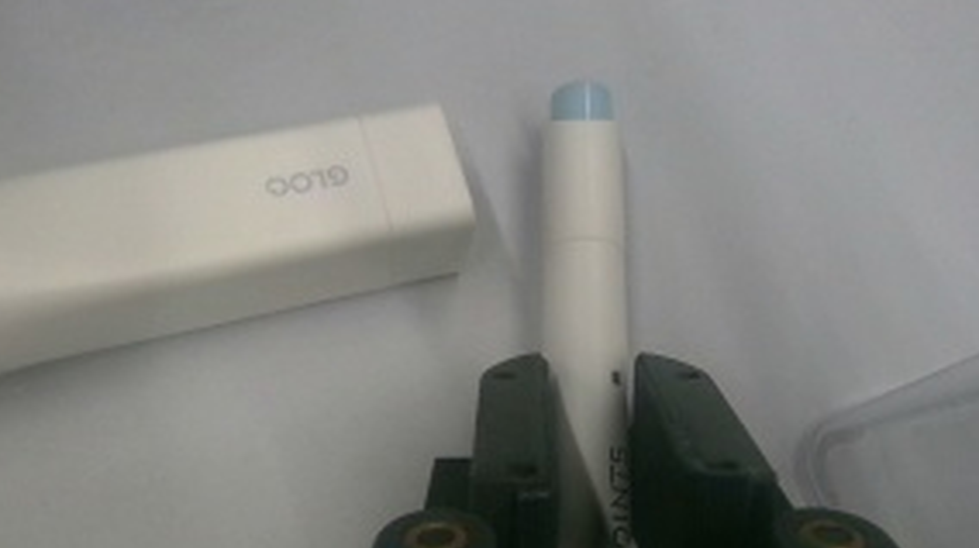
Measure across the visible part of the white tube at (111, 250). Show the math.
Actual size ≈ 2.2 cm
Edge pixels: (92, 167), (132, 339)
Size in the image = √((132 − 92)² + (339 − 167)²) = 177 px
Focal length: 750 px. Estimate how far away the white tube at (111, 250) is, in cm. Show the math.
Depth = focal length × actual size ÷ size in the image = 750 × 2.2 ÷ 177 = 9.3 cm
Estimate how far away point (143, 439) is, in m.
0.104
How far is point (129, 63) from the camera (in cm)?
12.0
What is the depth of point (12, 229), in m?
0.088
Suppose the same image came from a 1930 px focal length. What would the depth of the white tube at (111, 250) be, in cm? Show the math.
Depth = focal length × actual size ÷ size in the image = 1930 × 2.2 ÷ 177 = 24.0 cm
